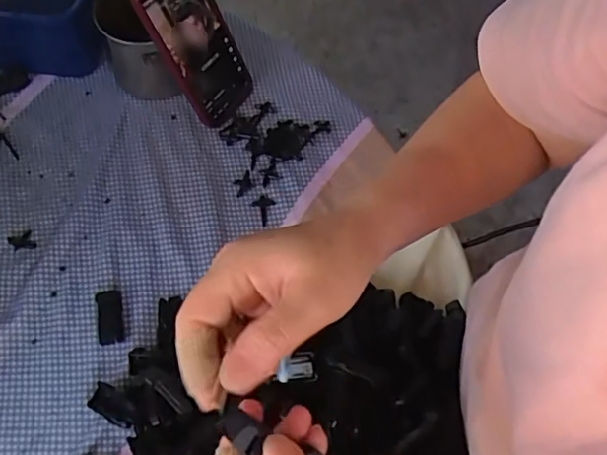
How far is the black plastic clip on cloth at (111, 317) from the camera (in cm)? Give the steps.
Endpoints: (107, 290), (111, 344)
True span ≈ 4.6 cm
Span in the image = √((111 − 107)² + (344 − 290)²) = 54 px
Focal length ≈ 560 px
Distance = focal length × true span / span in the image = 560 × 4.6 / 54 = 47.7 cm
